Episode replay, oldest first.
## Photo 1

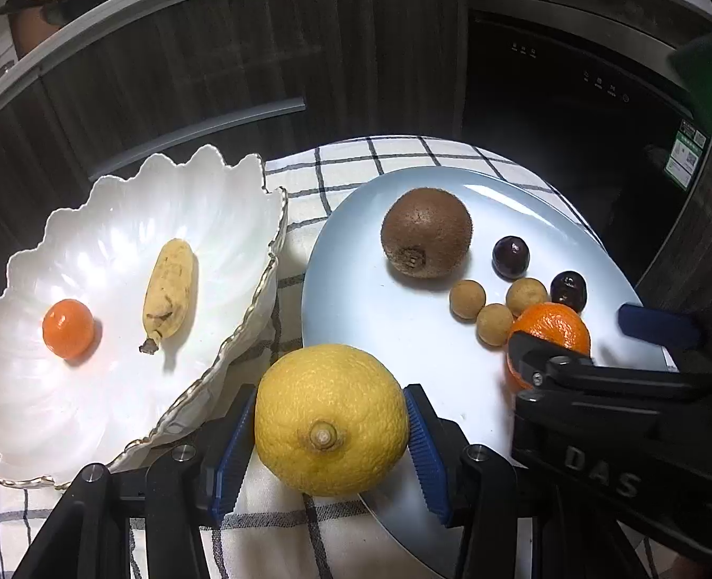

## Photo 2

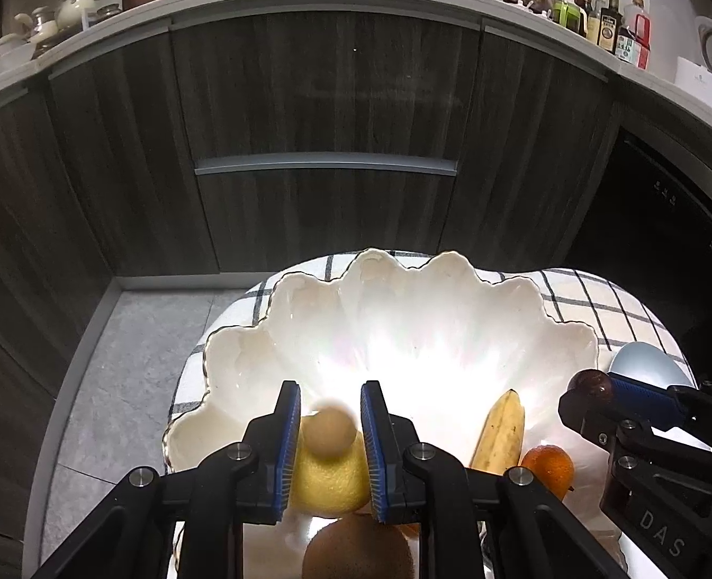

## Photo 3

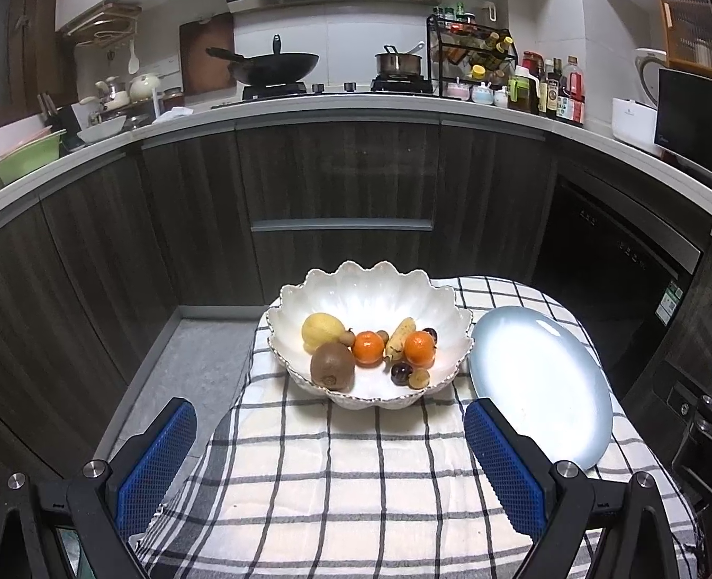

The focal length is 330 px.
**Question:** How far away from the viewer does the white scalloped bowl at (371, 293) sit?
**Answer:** 0.563 meters

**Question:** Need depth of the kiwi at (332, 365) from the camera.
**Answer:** 0.389 meters

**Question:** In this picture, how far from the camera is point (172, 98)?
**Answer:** 1.104 meters

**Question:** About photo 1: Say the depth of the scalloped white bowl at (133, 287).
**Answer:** 0.228 meters

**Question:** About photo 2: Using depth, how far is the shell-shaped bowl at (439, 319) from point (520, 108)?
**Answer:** 0.611 meters

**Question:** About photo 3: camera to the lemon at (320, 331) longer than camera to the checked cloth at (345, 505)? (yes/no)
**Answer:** Yes

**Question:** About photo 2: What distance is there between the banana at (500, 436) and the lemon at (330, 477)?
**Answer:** 0.114 meters

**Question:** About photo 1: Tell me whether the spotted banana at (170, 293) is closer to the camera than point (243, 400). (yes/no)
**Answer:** No

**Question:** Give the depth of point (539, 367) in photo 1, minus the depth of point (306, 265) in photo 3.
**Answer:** -1.015 meters

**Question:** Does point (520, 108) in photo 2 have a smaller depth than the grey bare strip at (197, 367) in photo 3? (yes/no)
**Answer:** Yes

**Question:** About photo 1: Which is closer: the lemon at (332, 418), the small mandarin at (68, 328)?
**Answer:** The lemon

